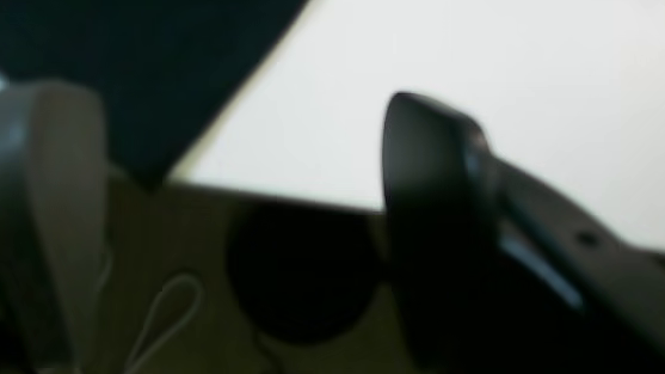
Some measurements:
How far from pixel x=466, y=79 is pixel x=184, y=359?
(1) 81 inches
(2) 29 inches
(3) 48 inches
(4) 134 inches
2
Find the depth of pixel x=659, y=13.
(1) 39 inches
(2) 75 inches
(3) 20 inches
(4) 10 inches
4
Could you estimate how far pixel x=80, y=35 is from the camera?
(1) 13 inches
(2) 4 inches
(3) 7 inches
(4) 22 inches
3
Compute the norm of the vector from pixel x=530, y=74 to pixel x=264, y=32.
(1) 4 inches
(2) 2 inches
1
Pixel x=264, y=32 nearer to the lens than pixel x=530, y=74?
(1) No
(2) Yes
2
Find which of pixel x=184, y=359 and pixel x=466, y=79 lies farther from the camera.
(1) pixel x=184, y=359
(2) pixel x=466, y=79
1
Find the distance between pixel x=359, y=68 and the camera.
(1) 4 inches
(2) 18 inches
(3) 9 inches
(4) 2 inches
3
